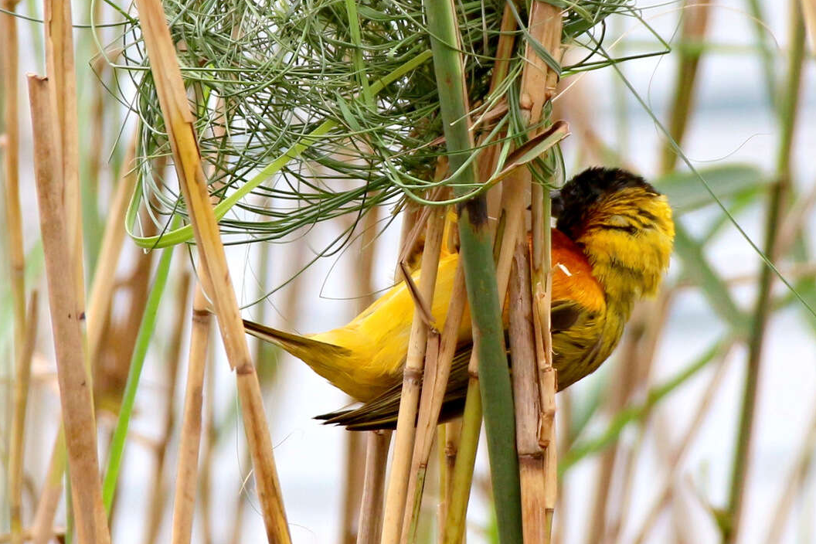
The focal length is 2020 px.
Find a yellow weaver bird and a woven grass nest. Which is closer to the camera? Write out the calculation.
Yellow weaver bird: at (581, 312), depth ≈ 72.2 cm
Woven grass nest: at (355, 18), depth ≈ 54.0 cm
Compare the depths: 54.0 < 72.2
Closer to the camera: woven grass nest
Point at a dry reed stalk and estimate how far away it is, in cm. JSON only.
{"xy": [193, 192], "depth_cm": 51.9}
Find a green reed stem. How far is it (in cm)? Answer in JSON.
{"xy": [117, 457], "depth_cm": 59.3}
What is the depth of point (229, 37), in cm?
58.8
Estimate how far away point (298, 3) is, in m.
0.578
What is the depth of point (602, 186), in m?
0.738
